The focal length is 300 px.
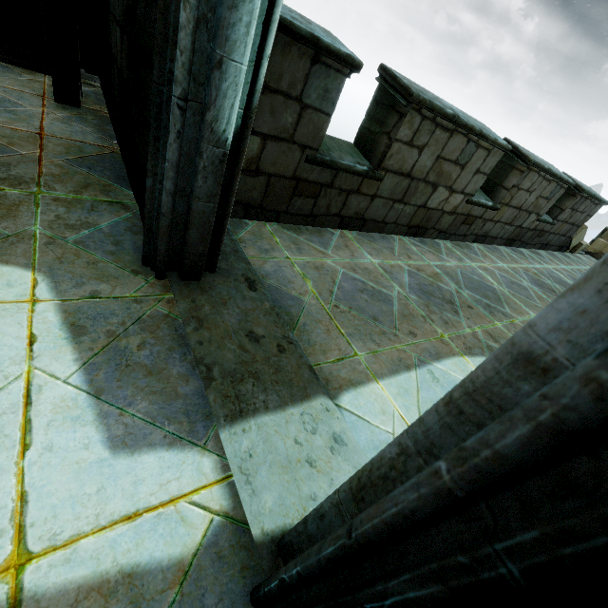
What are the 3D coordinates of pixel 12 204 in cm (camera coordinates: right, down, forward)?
(-202, -69, 211)

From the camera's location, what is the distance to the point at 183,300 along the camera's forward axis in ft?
6.41

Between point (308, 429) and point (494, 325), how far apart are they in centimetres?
299

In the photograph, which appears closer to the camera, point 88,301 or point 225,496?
point 225,496

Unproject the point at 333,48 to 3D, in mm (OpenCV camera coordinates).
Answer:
(241, -2055, 2449)

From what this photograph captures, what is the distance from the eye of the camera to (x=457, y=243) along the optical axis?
5.65m

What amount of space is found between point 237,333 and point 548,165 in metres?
6.91

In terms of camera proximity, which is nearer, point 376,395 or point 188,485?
point 188,485

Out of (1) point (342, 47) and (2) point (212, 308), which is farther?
(1) point (342, 47)

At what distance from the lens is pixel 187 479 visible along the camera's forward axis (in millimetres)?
1281

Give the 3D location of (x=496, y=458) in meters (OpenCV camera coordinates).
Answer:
(0.24, 0.19, 0.38)

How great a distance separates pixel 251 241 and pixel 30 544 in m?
2.41

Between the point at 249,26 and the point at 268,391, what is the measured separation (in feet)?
5.65

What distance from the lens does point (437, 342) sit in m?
2.82

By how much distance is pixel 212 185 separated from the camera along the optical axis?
1.72 metres

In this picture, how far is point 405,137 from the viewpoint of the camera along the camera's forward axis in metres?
3.46

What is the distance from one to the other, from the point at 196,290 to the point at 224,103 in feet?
3.67

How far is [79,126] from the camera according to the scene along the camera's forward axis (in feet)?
11.2

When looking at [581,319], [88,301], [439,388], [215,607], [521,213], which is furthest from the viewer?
[521,213]

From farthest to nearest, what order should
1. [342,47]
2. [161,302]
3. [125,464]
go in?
1. [342,47]
2. [161,302]
3. [125,464]

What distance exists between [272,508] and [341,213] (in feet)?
10.8

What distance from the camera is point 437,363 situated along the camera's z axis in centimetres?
257

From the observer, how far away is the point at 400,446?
0.67m
